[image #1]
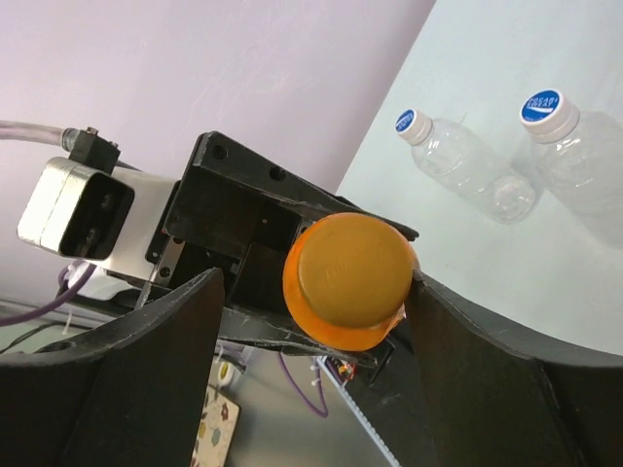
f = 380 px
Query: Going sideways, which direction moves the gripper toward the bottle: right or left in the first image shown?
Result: right
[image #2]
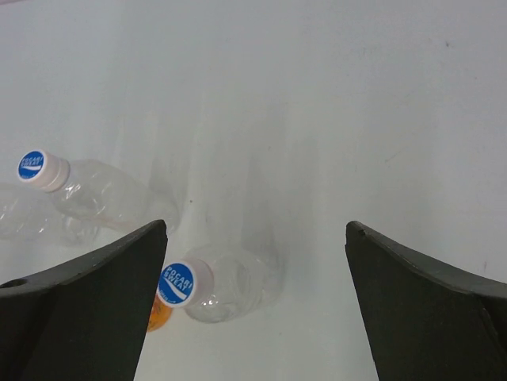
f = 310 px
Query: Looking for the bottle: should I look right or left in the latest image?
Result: left
